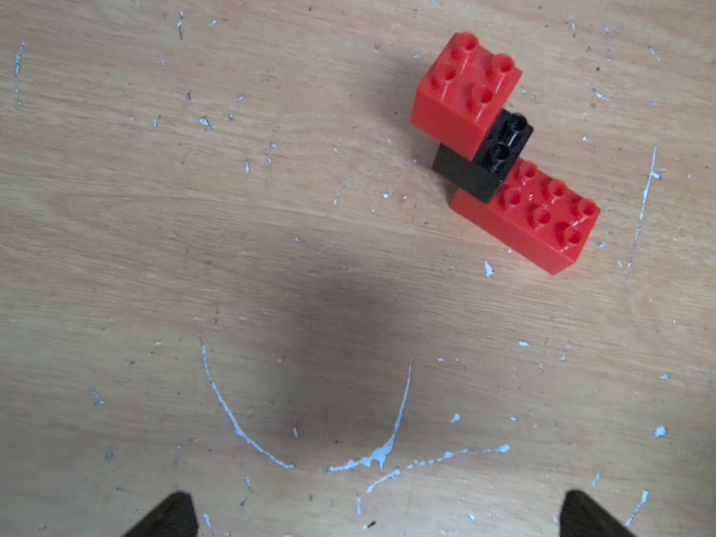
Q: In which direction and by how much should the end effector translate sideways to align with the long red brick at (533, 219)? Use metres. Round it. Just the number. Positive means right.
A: 0.08
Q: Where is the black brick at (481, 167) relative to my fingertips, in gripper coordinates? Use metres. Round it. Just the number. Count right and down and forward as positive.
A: (0.05, -0.06, 0.10)
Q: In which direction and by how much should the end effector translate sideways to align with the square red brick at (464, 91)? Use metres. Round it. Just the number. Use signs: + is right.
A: 0.04
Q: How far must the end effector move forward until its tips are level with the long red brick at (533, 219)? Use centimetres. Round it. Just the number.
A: 11
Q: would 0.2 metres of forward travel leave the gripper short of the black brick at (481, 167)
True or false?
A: False
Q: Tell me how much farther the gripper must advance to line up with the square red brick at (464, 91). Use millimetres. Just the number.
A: 102
